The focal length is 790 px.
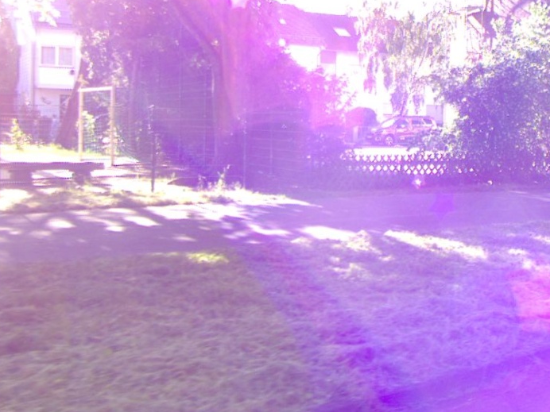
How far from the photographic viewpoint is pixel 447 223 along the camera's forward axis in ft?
32.9

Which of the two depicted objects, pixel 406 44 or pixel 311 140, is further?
pixel 406 44

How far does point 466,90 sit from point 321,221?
880 centimetres

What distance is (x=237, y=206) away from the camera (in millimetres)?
11959

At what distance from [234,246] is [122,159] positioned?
52.9 ft

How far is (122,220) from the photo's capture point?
10362mm

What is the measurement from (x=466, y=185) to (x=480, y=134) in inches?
105

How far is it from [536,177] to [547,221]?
8735mm

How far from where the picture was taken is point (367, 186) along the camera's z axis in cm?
1590

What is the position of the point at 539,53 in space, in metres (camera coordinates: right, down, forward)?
(6.06, -3.35, 17.32)

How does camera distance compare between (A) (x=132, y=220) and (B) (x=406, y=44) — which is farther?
(B) (x=406, y=44)

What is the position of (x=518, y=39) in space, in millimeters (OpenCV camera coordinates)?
(5825, -3816, 18066)

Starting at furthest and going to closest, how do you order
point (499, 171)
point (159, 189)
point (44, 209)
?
point (499, 171)
point (159, 189)
point (44, 209)

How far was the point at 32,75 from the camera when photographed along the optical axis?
48199 millimetres

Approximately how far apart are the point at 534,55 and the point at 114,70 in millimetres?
18608

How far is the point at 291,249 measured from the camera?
8.13 metres

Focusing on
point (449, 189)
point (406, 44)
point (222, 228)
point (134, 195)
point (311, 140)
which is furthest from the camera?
point (406, 44)

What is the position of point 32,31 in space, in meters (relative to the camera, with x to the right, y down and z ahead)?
(-14.14, -10.00, 47.99)

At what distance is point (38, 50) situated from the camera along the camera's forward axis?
4833cm

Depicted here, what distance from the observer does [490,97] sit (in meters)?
17.5

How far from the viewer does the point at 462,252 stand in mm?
8140

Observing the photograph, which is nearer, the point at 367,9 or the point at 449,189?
the point at 449,189

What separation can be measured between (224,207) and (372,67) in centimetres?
4447
